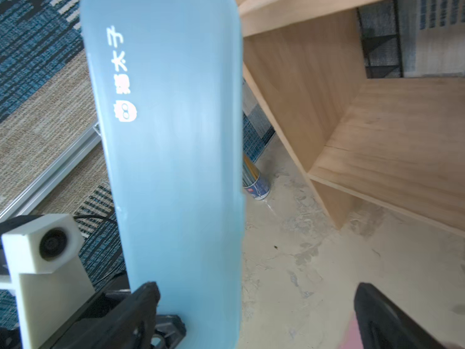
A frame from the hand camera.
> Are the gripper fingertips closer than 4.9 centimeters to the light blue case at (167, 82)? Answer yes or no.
no
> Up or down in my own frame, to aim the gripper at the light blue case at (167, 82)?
up
